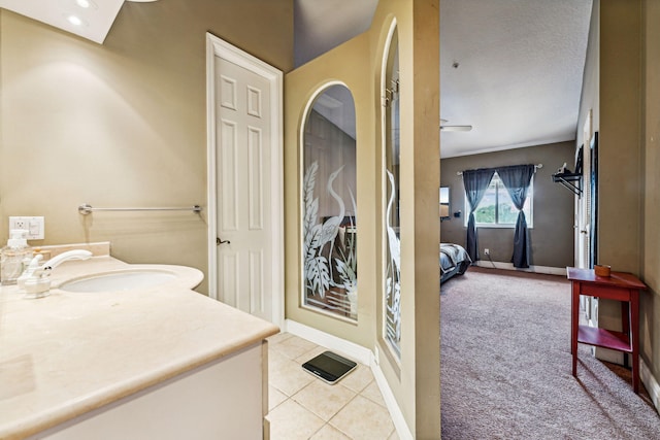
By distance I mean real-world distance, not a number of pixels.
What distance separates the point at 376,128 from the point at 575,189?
12.2 ft

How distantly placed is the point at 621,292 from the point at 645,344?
37 centimetres

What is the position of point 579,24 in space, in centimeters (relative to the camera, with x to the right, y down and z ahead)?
(226, -177, 247)

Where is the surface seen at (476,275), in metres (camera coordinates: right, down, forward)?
(2.80, 1.06, 5.21)

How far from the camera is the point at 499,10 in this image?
2330 millimetres

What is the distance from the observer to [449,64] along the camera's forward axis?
10.00ft

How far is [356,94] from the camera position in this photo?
2094mm

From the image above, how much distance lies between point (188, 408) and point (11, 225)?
4.89ft

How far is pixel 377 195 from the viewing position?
1.96m

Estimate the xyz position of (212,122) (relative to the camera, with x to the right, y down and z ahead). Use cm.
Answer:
(-90, -75, 210)

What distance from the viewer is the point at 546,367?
80.3 inches

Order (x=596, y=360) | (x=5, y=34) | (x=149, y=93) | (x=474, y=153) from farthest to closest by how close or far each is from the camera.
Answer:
(x=474, y=153) > (x=596, y=360) > (x=149, y=93) > (x=5, y=34)

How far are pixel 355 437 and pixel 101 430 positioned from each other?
4.39ft

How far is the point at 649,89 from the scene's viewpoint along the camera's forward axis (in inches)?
68.1

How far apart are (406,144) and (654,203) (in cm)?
169

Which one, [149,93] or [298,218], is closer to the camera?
[149,93]

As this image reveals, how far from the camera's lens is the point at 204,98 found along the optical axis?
2059 millimetres

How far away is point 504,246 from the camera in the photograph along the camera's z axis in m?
5.97

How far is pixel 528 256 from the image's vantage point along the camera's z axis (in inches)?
222

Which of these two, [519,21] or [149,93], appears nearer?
[149,93]

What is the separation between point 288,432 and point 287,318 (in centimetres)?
121

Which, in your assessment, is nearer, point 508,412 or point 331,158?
point 508,412

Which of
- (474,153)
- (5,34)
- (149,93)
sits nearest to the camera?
(5,34)
